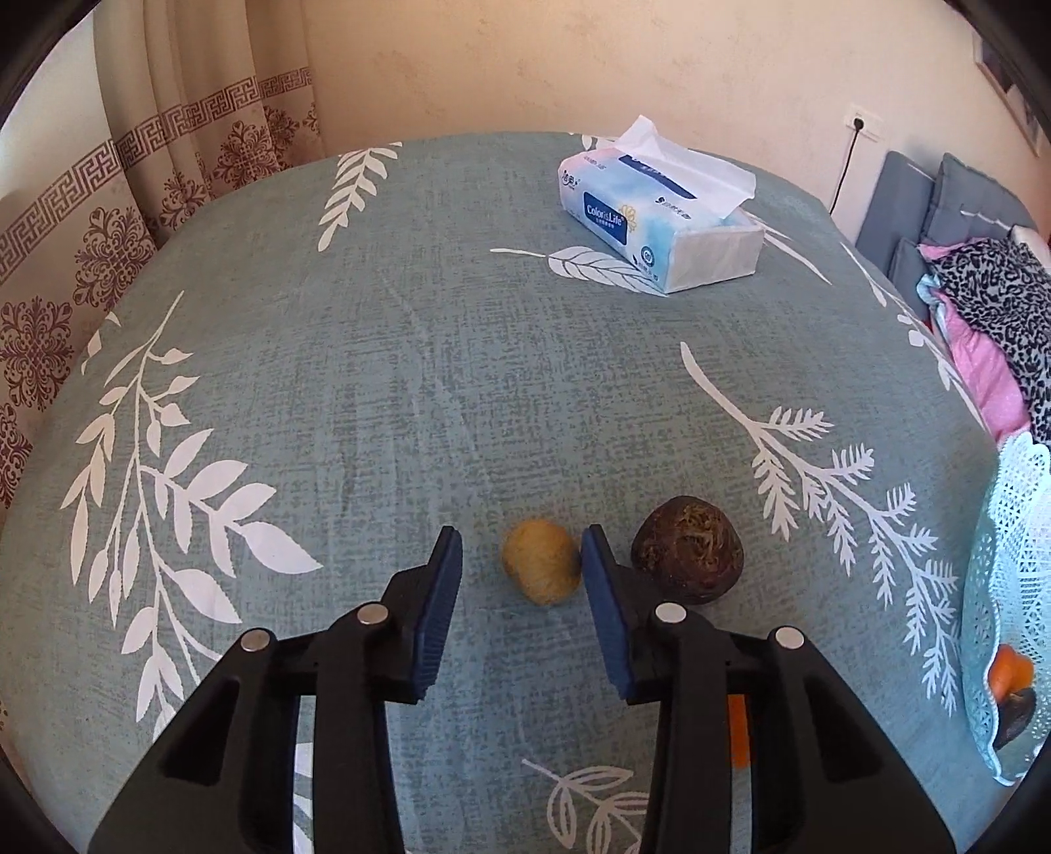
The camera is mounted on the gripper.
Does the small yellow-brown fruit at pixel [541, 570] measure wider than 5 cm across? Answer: no
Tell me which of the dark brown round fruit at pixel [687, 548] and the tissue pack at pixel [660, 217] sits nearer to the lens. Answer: the dark brown round fruit
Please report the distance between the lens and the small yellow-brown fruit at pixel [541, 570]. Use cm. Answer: 12.0 cm
